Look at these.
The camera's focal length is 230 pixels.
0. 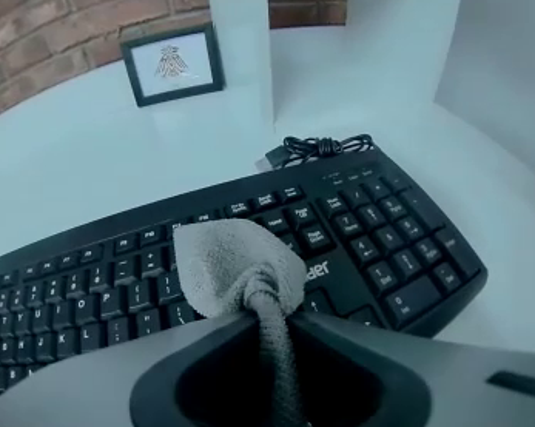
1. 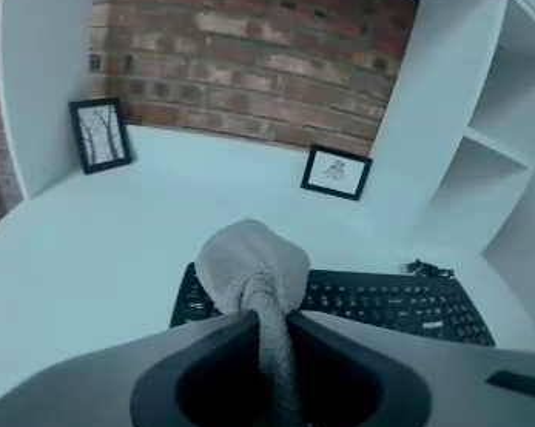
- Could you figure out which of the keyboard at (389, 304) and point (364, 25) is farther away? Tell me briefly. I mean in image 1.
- Point (364, 25) is further away.
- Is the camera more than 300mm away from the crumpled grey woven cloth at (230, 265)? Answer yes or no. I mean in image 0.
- no
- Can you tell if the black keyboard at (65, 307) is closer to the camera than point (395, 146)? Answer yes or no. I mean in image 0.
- yes
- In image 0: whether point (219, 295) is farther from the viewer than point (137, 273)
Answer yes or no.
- no
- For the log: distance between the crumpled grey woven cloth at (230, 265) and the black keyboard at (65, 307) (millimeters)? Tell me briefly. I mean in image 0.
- My estimate is 116mm.
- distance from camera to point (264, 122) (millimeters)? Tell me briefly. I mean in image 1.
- 570mm or so.
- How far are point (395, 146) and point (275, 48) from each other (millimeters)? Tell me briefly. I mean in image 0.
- I'd say 308mm.
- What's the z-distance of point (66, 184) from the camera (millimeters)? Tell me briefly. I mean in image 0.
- The depth is 231mm.
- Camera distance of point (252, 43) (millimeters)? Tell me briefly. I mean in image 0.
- Around 189mm.
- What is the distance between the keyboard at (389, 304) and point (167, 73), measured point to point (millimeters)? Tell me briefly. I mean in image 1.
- Looks like 646mm.
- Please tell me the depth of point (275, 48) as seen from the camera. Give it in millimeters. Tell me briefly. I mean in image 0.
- Somewhere near 382mm.
